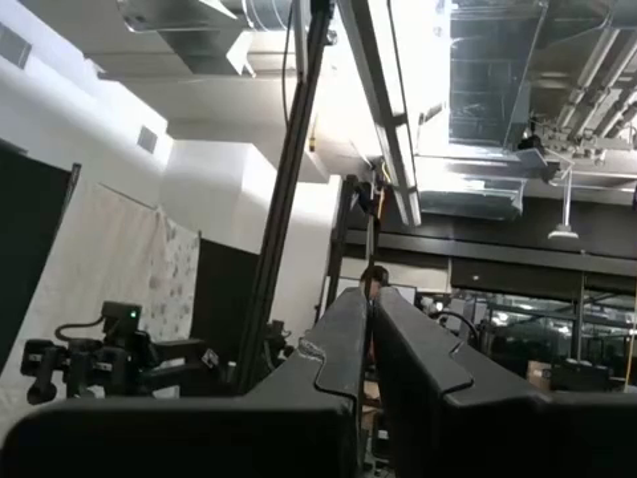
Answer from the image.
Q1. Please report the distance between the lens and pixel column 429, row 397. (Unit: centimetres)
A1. Close to 6.3cm.

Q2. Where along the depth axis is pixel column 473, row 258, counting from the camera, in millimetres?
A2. 4012mm or so.

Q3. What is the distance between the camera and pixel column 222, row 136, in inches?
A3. It's about 138.1in away.

